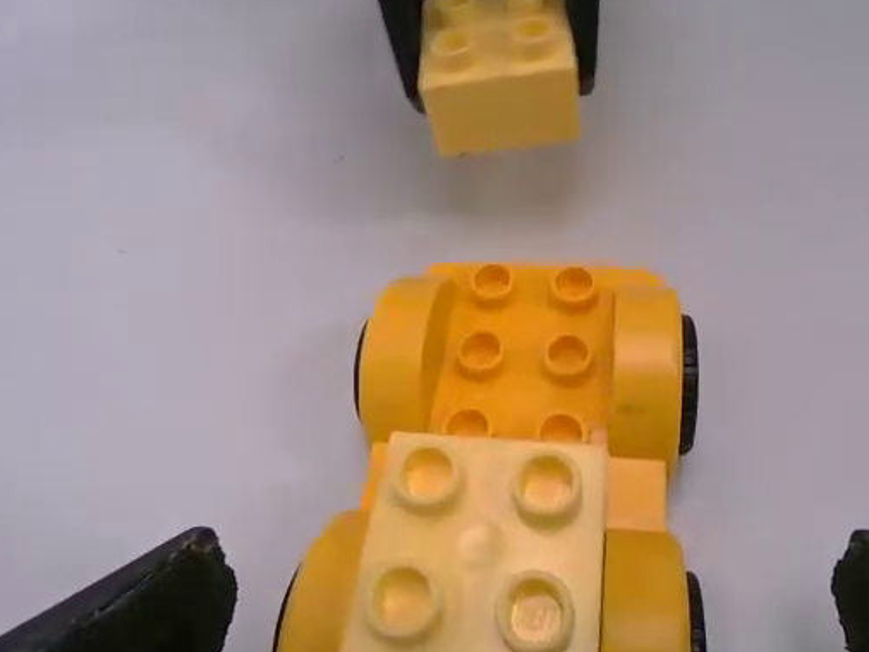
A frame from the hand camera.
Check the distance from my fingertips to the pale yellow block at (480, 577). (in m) 0.010
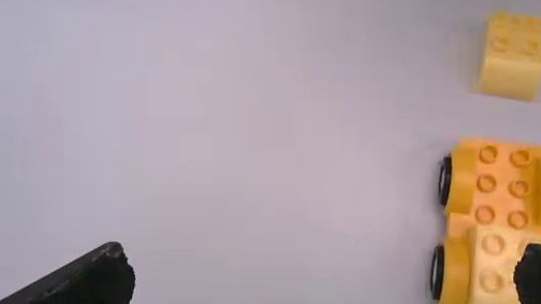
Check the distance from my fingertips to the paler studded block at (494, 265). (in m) 0.119
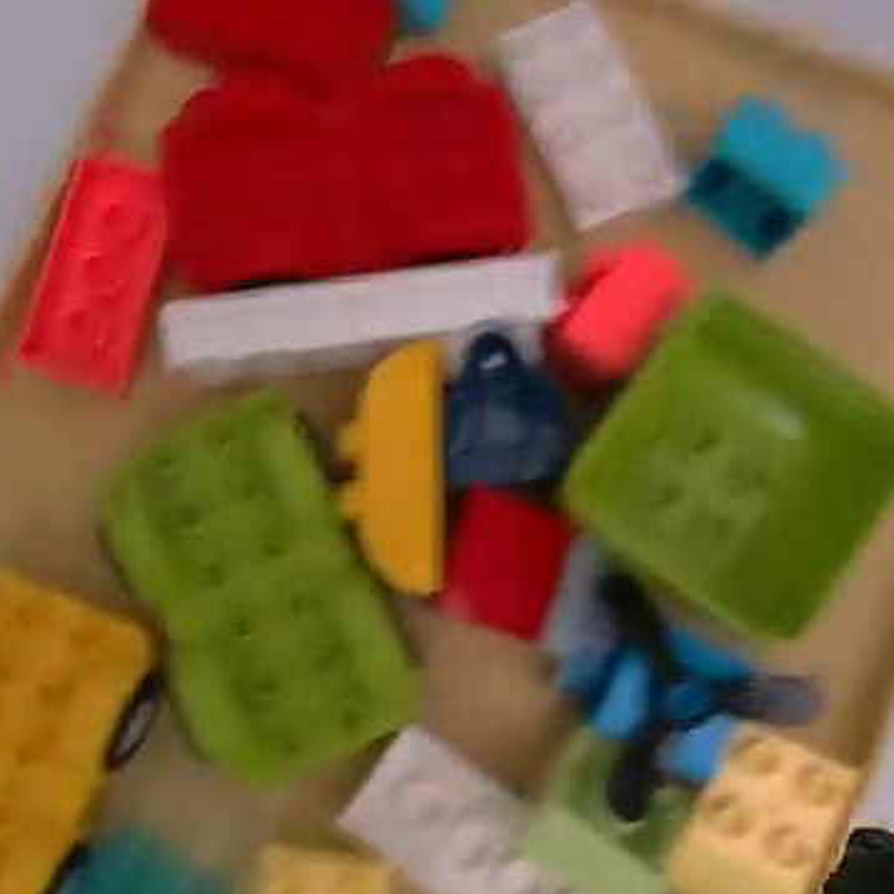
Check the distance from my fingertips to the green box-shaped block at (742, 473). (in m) 0.190
